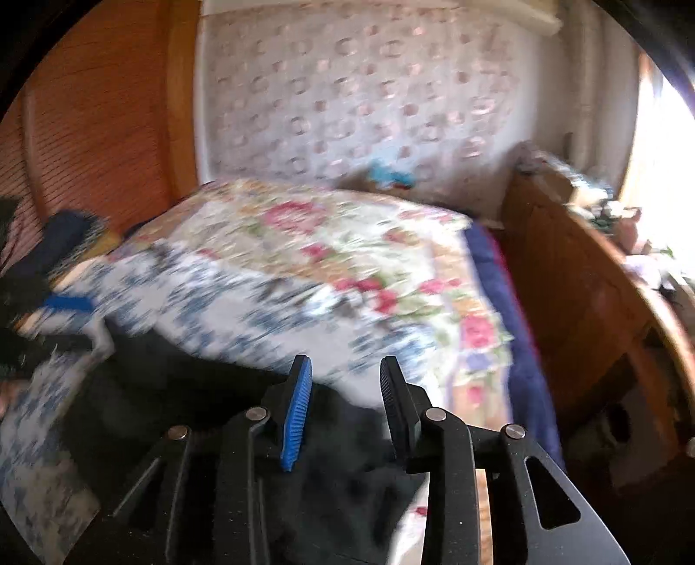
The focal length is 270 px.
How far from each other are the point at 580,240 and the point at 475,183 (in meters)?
0.98

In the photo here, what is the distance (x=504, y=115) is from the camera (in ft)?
4.51

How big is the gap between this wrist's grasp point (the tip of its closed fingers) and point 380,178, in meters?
1.92

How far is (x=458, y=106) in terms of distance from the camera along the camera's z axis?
142.9 centimetres

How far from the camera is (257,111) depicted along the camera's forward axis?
163.8 centimetres

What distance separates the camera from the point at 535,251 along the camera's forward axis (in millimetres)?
1401

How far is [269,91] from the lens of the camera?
152.6cm

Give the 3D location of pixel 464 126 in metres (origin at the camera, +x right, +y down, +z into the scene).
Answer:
(0.814, -1.200, 1.516)

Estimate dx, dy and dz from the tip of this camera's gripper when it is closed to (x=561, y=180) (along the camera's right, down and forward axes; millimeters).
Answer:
(1232, -740, 1005)

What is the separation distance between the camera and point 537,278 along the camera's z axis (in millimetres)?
1361

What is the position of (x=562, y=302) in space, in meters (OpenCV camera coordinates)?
(1.106, -0.006, 1.127)

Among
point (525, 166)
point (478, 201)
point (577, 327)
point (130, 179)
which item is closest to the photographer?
point (130, 179)

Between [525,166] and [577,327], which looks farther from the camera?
[525,166]

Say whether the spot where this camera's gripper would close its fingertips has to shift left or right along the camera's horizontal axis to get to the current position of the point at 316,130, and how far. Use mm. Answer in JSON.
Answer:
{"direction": "left", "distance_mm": 203}

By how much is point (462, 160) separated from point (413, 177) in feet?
1.26

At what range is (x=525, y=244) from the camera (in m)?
1.51

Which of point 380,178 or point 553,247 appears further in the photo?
point 380,178

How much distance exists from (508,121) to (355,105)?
107.3 centimetres

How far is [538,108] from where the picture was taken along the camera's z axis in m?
1.24

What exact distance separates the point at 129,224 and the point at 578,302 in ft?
6.68

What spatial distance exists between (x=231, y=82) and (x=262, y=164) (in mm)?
741

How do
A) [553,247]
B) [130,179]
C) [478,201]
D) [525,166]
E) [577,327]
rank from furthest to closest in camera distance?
[478,201] → [525,166] → [553,247] → [577,327] → [130,179]

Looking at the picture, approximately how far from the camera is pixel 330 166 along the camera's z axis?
74.68 inches

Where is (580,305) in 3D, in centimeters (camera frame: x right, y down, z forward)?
(110.9, 0.6, 98.4)

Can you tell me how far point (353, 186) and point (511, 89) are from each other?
4.650 feet

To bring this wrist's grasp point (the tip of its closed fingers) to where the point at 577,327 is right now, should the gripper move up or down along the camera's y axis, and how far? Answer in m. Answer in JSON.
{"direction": "down", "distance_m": 0.076}
